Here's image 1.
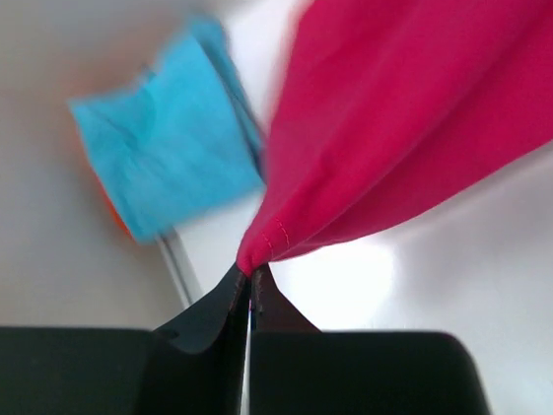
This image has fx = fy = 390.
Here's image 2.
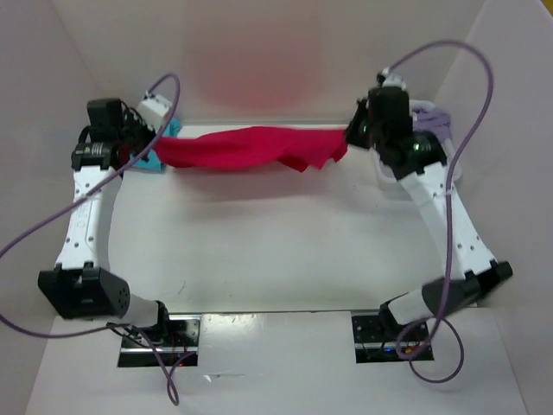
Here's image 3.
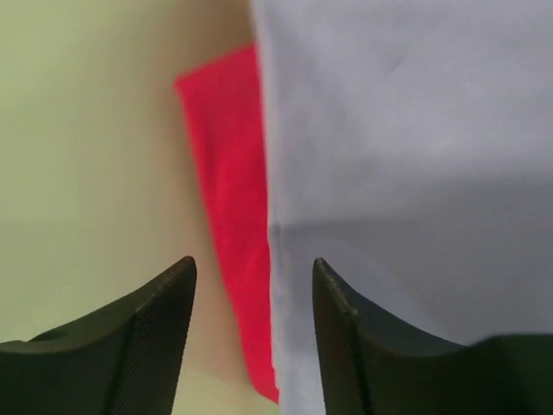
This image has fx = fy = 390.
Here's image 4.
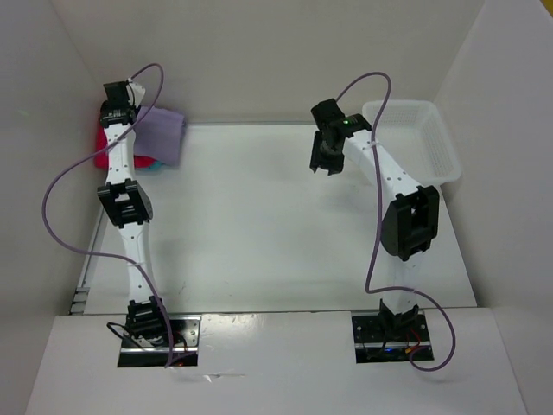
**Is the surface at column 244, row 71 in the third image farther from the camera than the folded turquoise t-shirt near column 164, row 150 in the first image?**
no

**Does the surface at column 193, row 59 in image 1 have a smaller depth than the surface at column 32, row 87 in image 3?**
no

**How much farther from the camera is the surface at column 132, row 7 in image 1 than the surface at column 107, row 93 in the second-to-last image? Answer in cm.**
27.4 centimetres

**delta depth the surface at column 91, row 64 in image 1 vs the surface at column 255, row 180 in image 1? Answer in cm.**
7.3 centimetres

